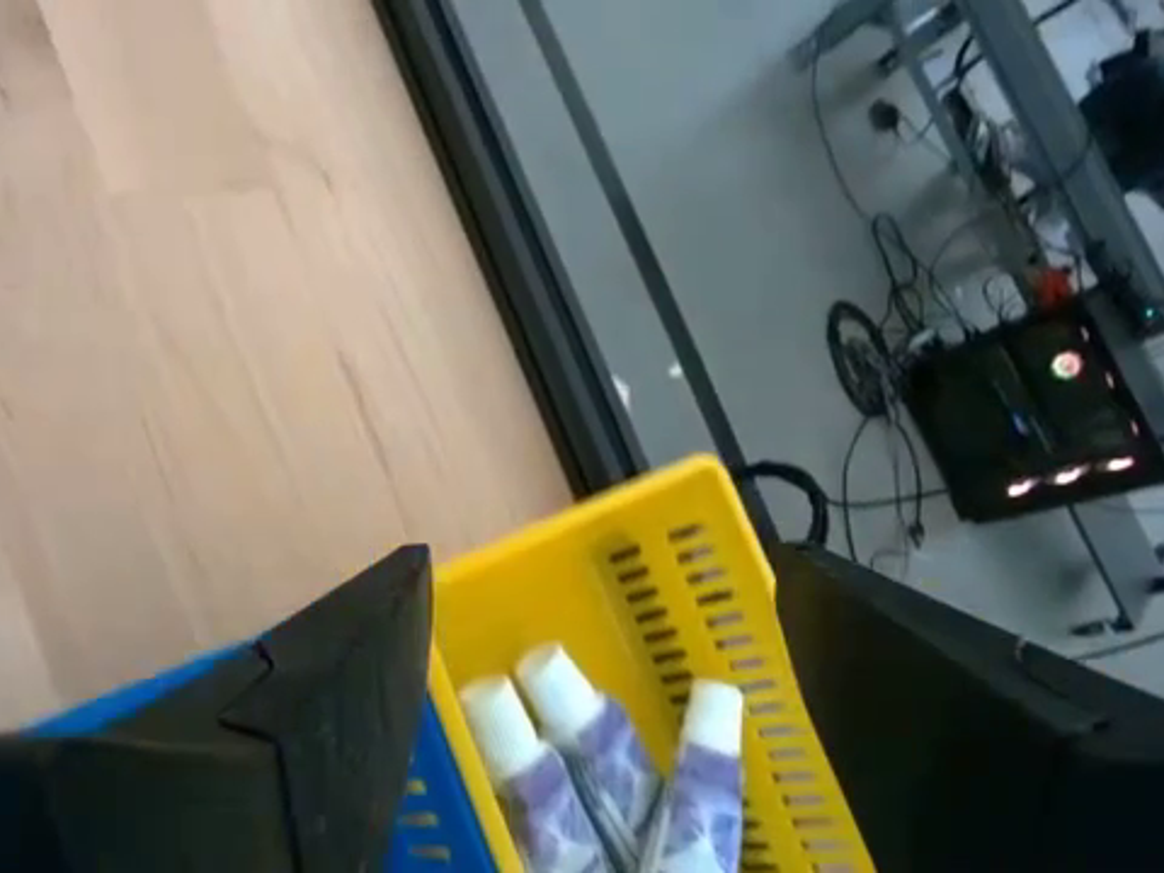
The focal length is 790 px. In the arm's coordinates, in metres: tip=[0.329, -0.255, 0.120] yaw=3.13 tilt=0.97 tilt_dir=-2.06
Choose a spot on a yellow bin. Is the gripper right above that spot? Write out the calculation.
Yellow bin: pixel (682, 546)
Where the gripper would land: (308, 686)
Error right in the picture ≈ 0.096 m
Error up in the picture ≈ 0.044 m
Picture right, in the arm's axes = (cos(yaw), sin(yaw)) = (cos(3.13), sin(3.13)) = (-1.000, 0.012)
Picture up, in the arm's axes = (-sin(yaw), cos(yaw)) = (-0.012, -1.000)
Move = error right · picture right + error up · picture up = 0.096 · (-1.000, 0.012) + 0.044 · (-0.012, -1.000) = (-0.097, -0.043) m
Goal = tip + move = (0.329, -0.255) + (-0.097, -0.043) = (0.232, -0.298) m
Distance to move = √((-0.097)² + (-0.043)²) = 0.106 m
Lined up (within 0.02 m)? 0.106 ≥ 0.02, so no
